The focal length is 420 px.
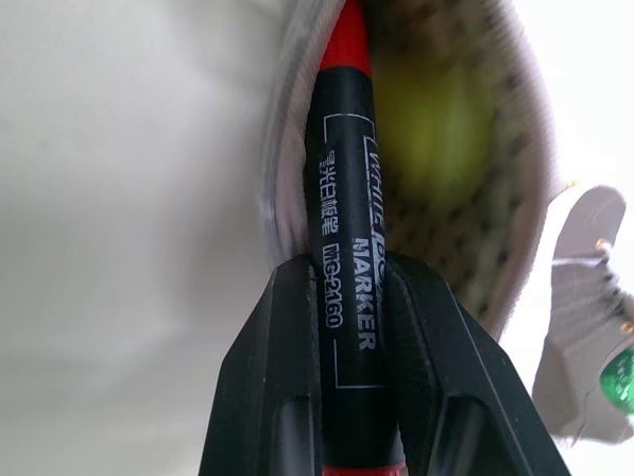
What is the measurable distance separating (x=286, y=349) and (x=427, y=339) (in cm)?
2.1

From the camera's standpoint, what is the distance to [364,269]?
8.4 cm

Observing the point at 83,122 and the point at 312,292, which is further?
the point at 83,122

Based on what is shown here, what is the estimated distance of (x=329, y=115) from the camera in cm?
9.5

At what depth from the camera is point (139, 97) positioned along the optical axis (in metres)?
0.14

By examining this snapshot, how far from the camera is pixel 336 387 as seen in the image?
0.253ft

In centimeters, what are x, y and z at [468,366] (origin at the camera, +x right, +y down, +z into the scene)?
(2.2, 1.8, 6.1)

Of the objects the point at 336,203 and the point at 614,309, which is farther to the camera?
the point at 614,309

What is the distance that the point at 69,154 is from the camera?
12.5cm

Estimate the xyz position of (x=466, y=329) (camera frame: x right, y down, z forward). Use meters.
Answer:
(0.023, 0.014, 0.066)

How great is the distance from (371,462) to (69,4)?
14.2 centimetres

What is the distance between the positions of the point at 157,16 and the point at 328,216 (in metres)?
0.10

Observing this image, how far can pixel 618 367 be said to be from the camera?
352mm

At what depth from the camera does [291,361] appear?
6.1 cm

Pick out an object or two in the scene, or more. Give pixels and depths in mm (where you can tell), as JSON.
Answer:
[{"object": "red marker", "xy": [345, 239], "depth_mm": 86}, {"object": "highlighter", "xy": [433, 122]}]

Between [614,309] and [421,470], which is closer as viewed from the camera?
[421,470]

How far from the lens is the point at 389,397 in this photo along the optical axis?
0.254 feet
